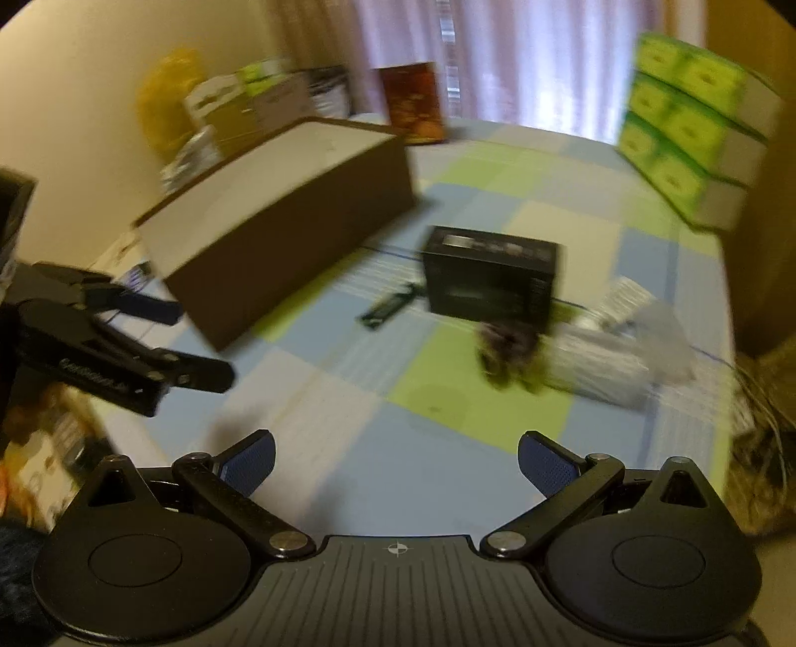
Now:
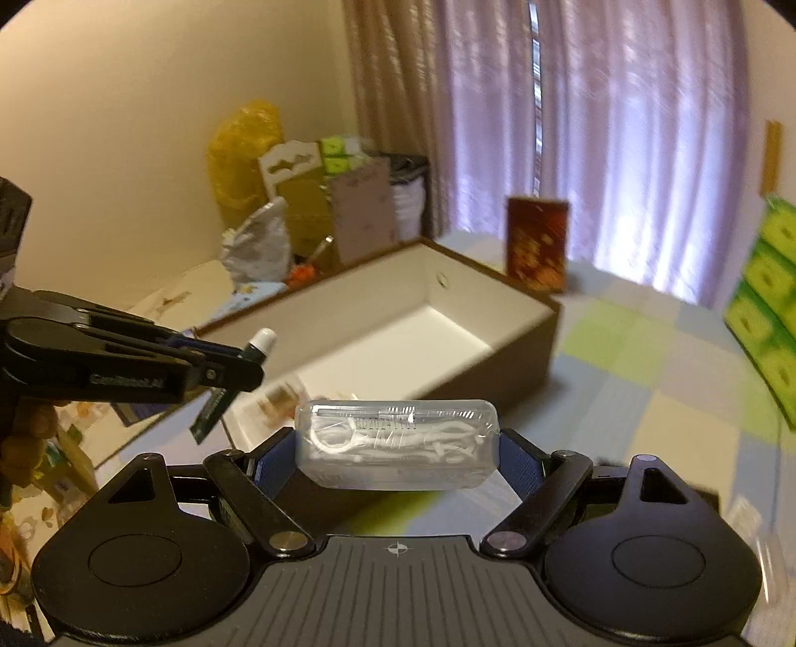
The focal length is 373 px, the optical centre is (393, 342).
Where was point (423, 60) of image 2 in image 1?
out of view
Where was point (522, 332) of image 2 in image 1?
[365, 151]
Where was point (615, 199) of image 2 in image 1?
[532, 75]
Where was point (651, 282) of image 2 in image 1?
hidden
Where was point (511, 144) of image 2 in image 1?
[422, 39]
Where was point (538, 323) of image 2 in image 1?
[380, 143]
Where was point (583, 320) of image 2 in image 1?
[463, 157]
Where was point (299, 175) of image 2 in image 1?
[224, 104]
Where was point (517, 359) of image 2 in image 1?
[370, 174]
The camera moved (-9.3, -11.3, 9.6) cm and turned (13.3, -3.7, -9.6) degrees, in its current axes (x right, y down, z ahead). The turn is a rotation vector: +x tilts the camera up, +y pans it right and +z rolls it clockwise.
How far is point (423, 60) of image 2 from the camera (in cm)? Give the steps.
Match in image 1: out of view, so can't triangulate
Depth by eye: about 134.5 cm
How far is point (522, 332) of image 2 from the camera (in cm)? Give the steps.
Match in image 1: (365, 151)
Lens distortion: too large to triangulate
Depth by eye: about 32.4 cm
